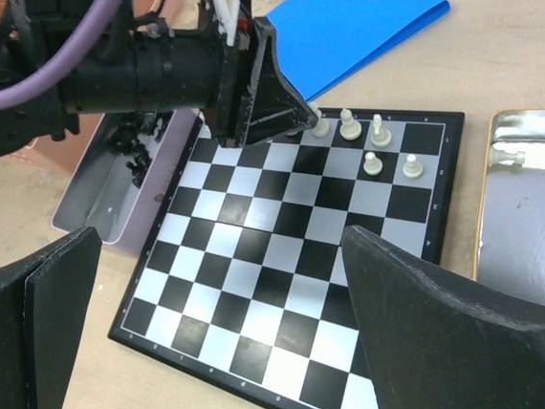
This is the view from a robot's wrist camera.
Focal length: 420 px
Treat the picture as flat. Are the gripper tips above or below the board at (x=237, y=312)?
above
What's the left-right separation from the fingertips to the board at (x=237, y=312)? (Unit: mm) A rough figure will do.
right: 14
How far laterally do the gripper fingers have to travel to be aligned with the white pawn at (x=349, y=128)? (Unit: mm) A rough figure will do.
right: 120
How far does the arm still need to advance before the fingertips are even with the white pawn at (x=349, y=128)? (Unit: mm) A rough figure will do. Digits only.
209
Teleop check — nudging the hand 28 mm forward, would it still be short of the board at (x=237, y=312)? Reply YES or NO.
YES
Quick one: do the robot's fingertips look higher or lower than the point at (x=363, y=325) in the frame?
higher
